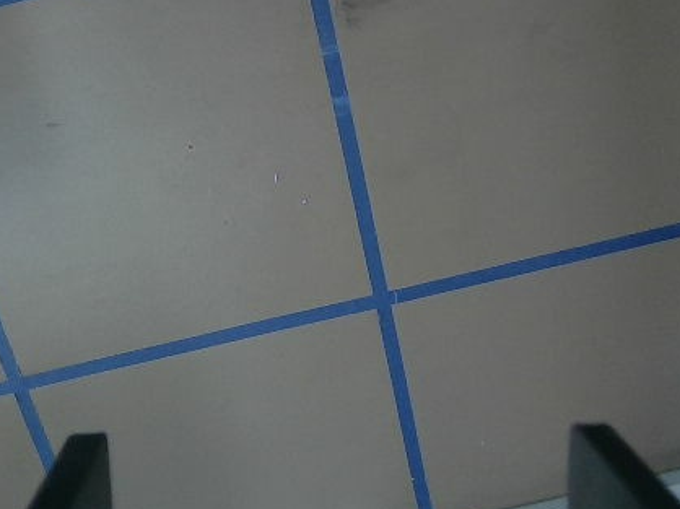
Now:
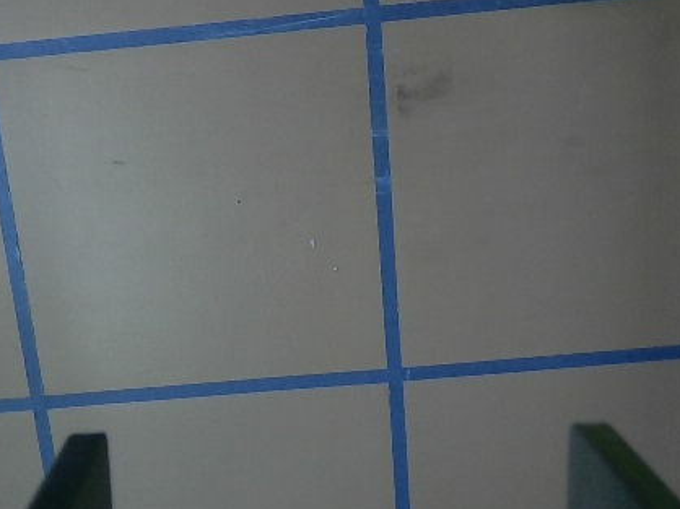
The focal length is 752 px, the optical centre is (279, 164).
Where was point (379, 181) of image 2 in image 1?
[337, 102]
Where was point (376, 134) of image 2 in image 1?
[326, 52]
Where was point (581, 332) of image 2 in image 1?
[569, 227]
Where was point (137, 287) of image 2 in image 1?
[98, 252]
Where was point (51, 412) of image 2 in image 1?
[33, 392]
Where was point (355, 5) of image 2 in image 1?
out of view
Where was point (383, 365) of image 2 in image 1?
[368, 292]
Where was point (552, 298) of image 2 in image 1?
[535, 197]
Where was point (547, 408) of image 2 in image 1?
[543, 309]
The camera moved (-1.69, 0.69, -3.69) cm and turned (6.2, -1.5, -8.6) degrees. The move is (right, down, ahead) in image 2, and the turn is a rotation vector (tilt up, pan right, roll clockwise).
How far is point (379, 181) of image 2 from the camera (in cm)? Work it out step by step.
Match in image 1: (337, 102)
Lens distortion: small
With the camera's turn undone = (337, 102) rotated by (-6.2, 1.5, 8.6) degrees = (359, 194)
Shift in x = 359 - 379 = -20 px
Pixels from centre = 359 - 279 = 80 px
Depth = (focal length * move right - pixels from centre * move ahead) / shift = (752 * (-1.69) - 80 * (-3.69)) / (-20) = (-1270.88 - (-295.2)) / (-20) = -975.68 / (-20) = 48.8 cm
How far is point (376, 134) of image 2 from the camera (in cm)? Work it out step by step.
Match in image 1: (326, 52)
Lens distortion: small
With the camera's turn undone = (326, 52) rotated by (-6.2, 1.5, 8.6) degrees = (355, 143)
Shift in x = 355 - 376 = -21 px
Pixels from centre = 355 - 279 = 76 px
Depth = (focal length * move right - pixels from centre * move ahead) / shift = (752 * (-1.69) - 76 * (-3.69)) / (-21) = (-1270.88 - (-280.44)) / (-21) = -990.44 / (-21) = 47.2 cm
